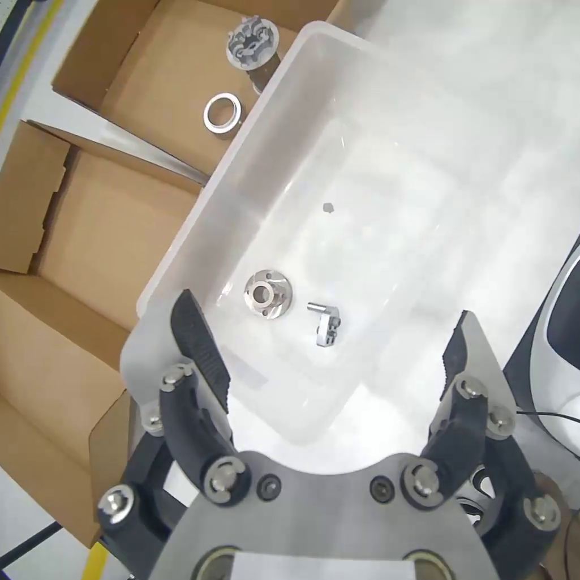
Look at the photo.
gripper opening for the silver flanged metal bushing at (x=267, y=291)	52 mm.
